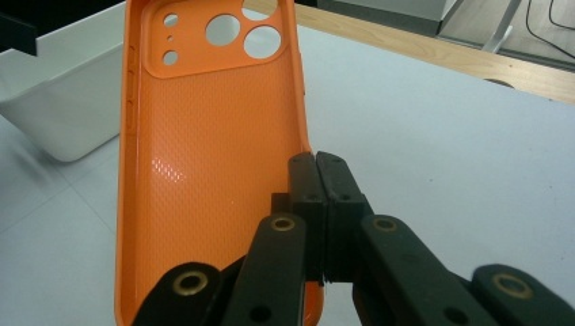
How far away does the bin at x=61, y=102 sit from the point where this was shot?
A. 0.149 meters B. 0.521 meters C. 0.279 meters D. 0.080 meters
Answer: C. 0.279 meters
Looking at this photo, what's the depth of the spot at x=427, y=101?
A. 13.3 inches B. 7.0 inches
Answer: A. 13.3 inches
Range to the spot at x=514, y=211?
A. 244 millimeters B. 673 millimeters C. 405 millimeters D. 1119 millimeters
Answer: A. 244 millimeters
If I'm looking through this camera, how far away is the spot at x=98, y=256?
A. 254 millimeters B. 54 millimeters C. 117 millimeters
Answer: A. 254 millimeters
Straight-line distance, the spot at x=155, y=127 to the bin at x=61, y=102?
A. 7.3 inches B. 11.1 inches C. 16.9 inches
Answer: A. 7.3 inches
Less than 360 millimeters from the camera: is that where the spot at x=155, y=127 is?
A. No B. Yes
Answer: B. Yes
